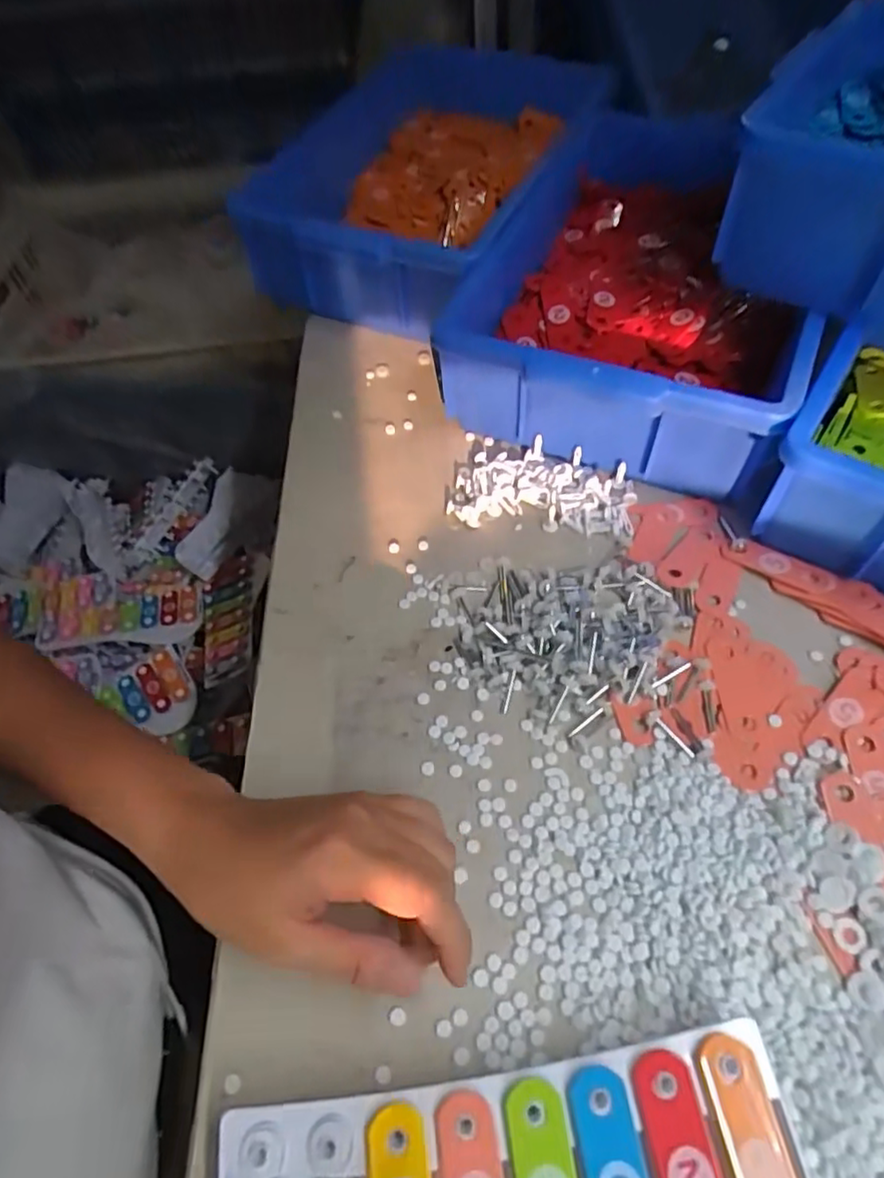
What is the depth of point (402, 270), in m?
0.543
